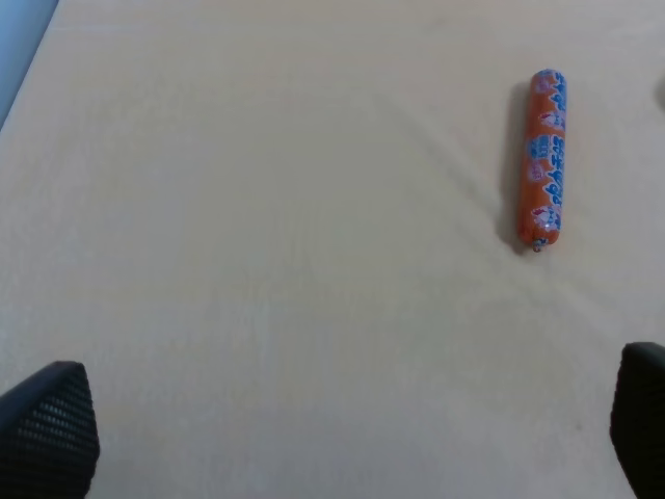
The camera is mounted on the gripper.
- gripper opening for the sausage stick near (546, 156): 3cm
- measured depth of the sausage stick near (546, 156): 44cm
